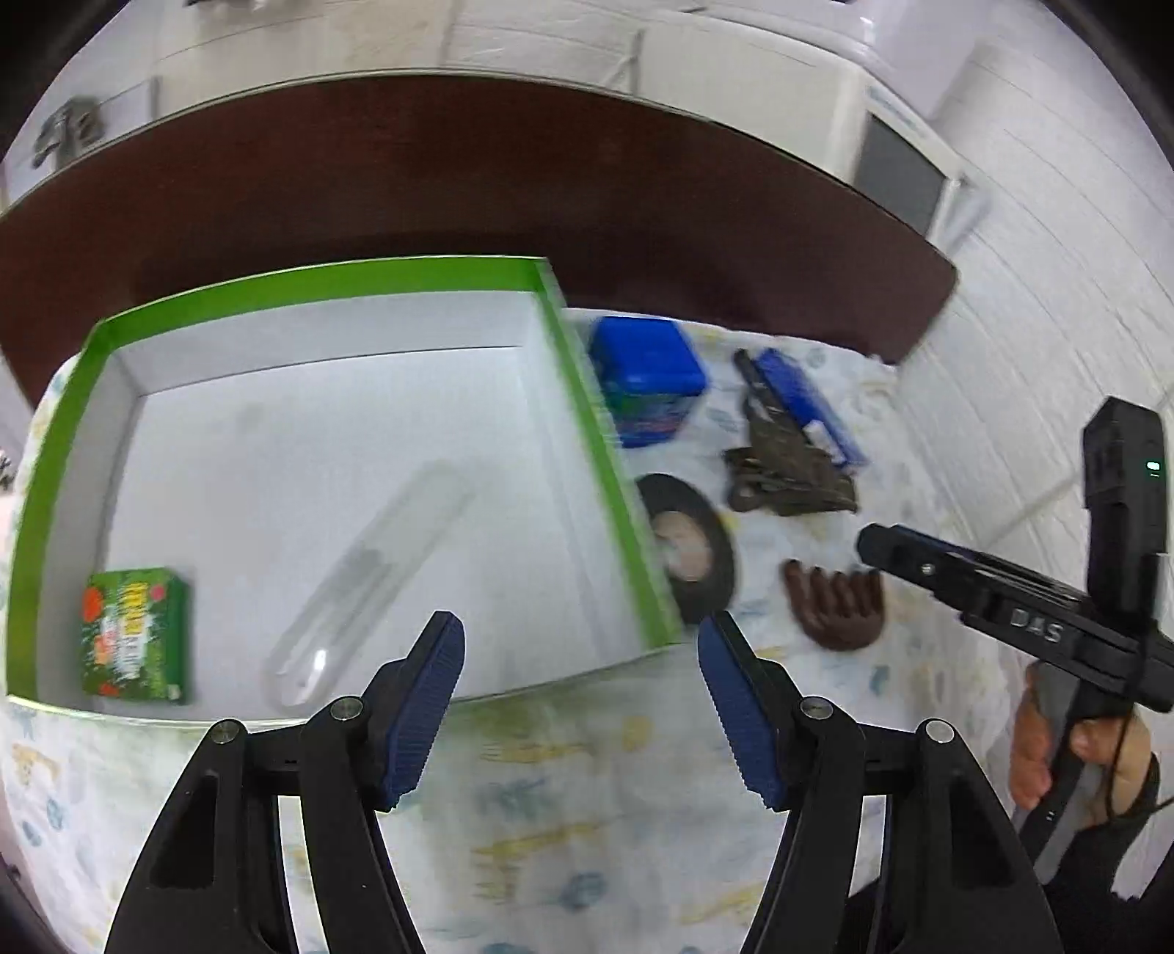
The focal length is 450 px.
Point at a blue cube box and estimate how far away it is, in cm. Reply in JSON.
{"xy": [646, 379], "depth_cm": 21.4}
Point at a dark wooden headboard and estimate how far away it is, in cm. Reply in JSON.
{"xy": [456, 191], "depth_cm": 18.1}
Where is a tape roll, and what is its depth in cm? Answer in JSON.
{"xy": [690, 547], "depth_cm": 21.9}
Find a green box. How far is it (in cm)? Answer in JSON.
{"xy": [580, 412], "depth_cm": 19.3}
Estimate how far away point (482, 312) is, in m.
0.238
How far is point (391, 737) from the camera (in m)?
0.066
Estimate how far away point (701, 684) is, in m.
0.202
